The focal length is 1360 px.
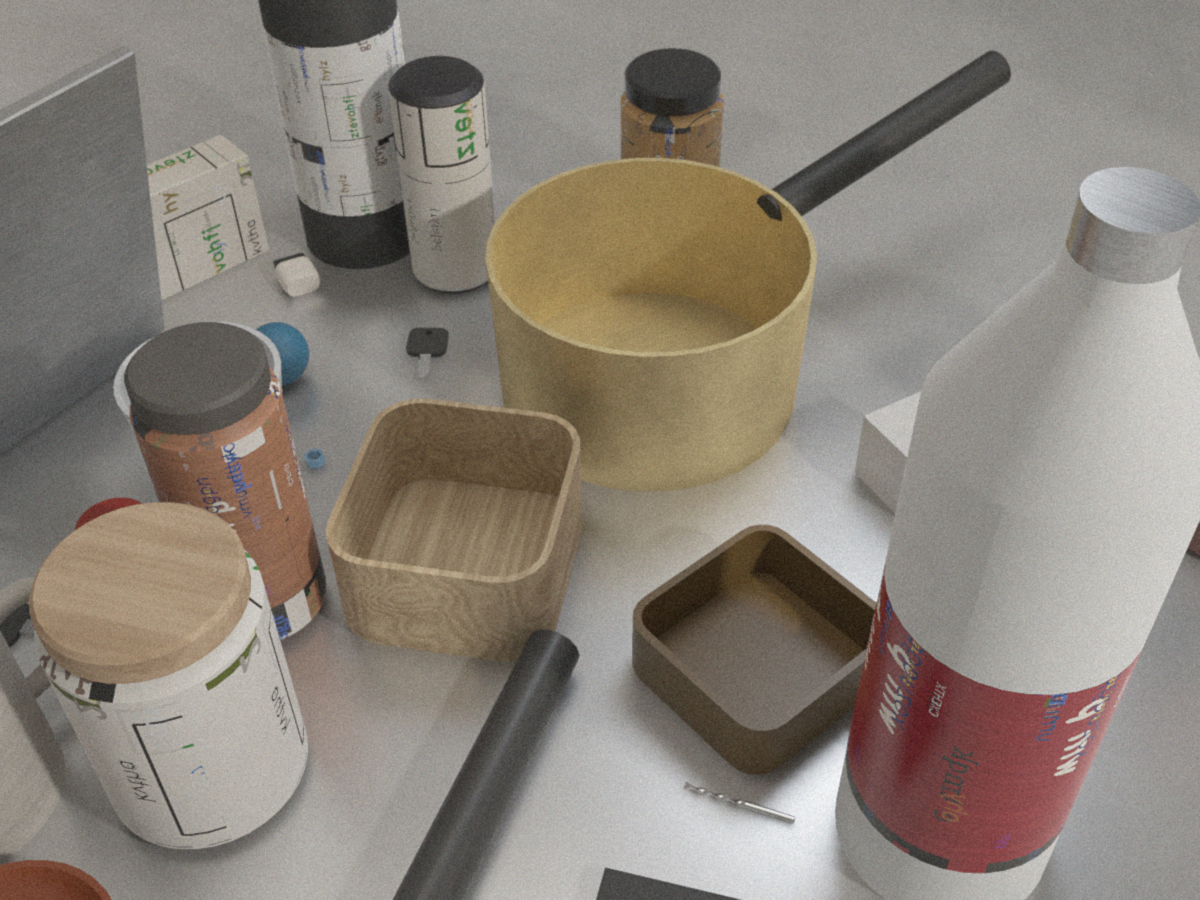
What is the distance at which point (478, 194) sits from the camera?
78.2 cm

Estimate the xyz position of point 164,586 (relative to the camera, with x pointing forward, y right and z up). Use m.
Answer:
(0.496, -0.159, -0.050)

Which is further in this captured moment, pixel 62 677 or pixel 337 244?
pixel 337 244

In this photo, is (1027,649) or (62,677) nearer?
(1027,649)

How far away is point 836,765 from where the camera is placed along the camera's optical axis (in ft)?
1.931

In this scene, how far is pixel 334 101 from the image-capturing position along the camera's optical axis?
762 millimetres

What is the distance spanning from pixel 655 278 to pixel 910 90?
0.309 m

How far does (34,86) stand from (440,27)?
1.008 feet

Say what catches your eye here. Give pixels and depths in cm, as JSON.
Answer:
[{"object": "key", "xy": [427, 346], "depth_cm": 78.6}, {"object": "jar", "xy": [171, 672], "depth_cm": 48.4}]

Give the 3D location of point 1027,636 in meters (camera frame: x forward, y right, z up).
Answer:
(0.409, 0.129, -0.056)

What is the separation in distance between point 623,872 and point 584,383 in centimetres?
23.3

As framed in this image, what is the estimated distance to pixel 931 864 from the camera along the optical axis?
511mm

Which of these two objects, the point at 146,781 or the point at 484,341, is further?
the point at 484,341

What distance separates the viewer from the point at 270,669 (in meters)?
0.529

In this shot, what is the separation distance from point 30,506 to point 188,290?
0.185 m

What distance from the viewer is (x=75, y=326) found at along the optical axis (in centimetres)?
72.1

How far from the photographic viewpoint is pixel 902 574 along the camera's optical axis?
439 millimetres

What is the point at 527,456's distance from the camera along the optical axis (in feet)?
2.248
